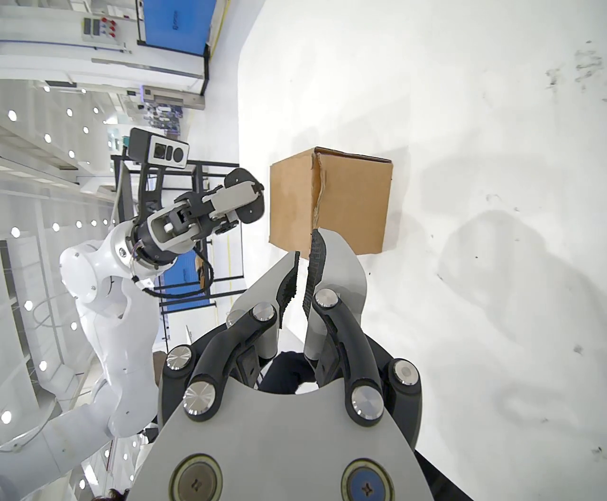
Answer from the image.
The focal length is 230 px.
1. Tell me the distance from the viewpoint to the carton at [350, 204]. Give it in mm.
The carton at [350, 204] sits about 184mm away.
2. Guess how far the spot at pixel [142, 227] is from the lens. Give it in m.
0.265m or so.
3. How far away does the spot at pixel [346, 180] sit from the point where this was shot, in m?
Estimated at 0.177m.
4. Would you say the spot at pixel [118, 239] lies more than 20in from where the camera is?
no
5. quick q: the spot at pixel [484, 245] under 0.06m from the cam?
no
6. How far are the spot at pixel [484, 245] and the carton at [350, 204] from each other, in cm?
Estimated: 9.6cm.
